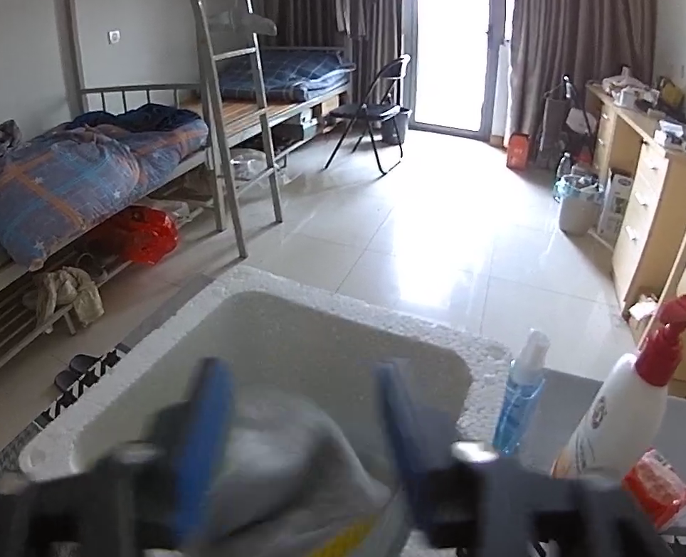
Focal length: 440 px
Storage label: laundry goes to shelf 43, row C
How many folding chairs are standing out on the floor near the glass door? Just one
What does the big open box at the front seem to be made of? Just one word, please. Styrofoam
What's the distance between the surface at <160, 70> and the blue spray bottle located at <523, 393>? About 3.10m apart.
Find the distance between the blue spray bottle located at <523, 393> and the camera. It's 0.29m away.
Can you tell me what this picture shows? A gripper reaches over an open white box holding a grey item, in a dorm-like room with beds, a folding chair and desks along the wall.
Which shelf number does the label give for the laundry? The label says shelf 43.
